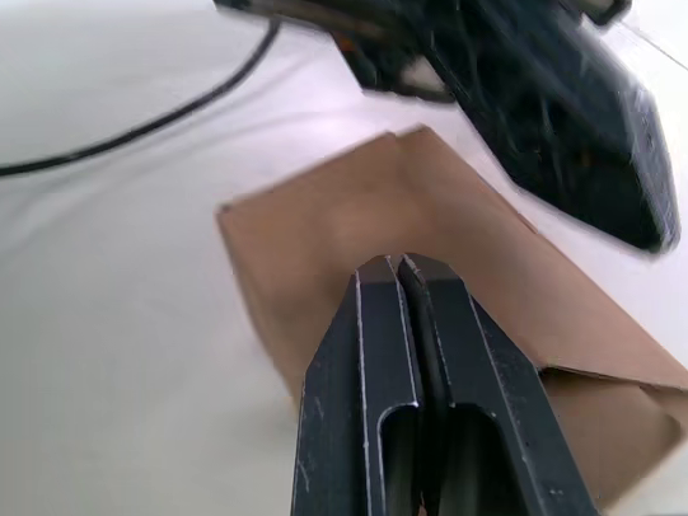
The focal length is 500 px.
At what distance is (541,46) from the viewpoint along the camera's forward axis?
8.8 centimetres

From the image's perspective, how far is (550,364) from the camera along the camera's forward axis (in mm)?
94

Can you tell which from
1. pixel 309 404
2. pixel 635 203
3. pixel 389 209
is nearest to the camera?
pixel 309 404

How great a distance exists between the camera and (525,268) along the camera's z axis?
0.106 m

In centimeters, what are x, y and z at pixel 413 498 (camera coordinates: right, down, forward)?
(0.9, 3.0, 6.2)

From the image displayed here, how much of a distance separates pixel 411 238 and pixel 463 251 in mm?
13

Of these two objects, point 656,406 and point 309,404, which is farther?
point 656,406

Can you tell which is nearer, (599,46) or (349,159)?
(599,46)

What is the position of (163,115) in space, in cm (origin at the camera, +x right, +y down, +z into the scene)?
(-8.4, -6.7, 23.2)

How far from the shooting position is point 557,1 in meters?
0.096

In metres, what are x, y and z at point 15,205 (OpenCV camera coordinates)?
(-0.139, -0.022, 0.211)

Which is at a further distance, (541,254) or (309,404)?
(541,254)

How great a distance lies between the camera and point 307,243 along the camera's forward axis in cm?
12.0

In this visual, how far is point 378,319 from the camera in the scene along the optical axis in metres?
0.071

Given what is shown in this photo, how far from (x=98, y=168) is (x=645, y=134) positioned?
0.211 meters

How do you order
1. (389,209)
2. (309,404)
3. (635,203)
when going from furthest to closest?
(389,209) > (635,203) > (309,404)

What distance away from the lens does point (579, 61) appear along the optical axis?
0.288 ft

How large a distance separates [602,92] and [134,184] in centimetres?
18.6

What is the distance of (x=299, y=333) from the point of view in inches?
4.13

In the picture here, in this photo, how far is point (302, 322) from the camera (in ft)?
0.350

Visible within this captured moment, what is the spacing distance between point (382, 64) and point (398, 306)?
0.077 metres

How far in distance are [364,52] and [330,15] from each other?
23 mm

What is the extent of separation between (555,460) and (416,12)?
8.6cm
